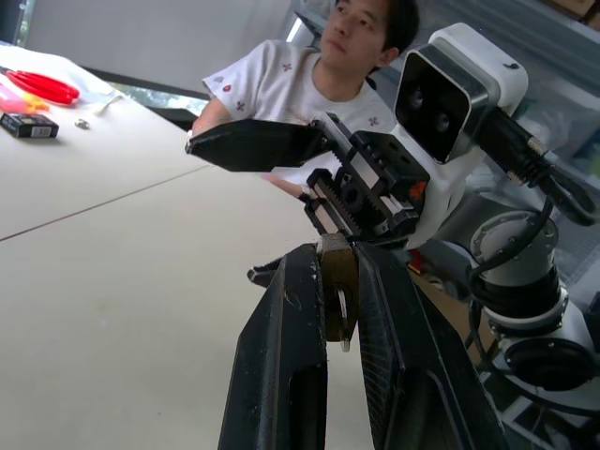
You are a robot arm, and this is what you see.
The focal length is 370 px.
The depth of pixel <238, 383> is 6.1 cm.
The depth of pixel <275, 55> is 88.2 cm.
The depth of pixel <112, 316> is 26.5 cm.
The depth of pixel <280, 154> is 19.1 cm.
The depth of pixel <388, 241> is 17.8 cm.
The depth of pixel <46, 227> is 30.8 cm.
